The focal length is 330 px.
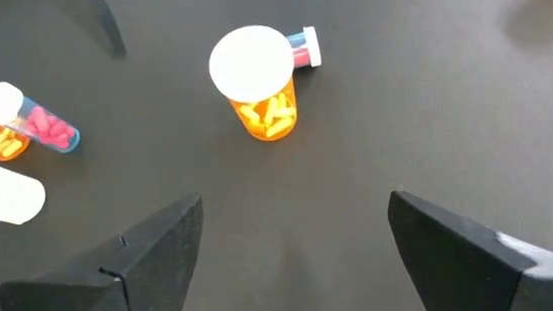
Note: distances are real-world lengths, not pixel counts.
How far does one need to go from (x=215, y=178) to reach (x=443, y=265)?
6.51 inches

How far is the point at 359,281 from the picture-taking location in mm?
184

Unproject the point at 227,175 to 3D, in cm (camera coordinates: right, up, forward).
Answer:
(-3.3, -1.4, 22.2)

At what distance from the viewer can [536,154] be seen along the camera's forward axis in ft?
0.64

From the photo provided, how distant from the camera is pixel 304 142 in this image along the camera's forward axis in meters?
0.22

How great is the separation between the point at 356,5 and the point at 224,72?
0.14m

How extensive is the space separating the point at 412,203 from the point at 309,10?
0.21 meters

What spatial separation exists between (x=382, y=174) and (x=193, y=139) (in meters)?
0.13

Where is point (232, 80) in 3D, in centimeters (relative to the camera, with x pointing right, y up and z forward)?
(-2.3, 3.9, 17.1)

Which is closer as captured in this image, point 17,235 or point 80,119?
point 17,235

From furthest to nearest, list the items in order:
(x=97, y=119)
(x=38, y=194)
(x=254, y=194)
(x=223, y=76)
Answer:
(x=97, y=119) → (x=38, y=194) → (x=254, y=194) → (x=223, y=76)

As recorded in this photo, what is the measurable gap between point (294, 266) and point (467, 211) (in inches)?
4.12

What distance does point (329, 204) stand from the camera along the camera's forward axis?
0.20m

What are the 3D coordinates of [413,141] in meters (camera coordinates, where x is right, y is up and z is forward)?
(0.087, 0.009, 0.209)

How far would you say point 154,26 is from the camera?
28.6cm

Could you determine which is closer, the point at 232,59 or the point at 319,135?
the point at 232,59

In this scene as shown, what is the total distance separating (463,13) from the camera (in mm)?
238

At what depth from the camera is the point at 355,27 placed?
0.25 meters

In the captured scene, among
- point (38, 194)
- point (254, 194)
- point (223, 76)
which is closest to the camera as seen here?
point (223, 76)

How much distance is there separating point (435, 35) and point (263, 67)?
0.471 feet

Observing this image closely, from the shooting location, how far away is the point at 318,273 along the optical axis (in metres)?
0.19

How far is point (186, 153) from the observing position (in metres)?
0.23

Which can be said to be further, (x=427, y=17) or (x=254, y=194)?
(x=427, y=17)
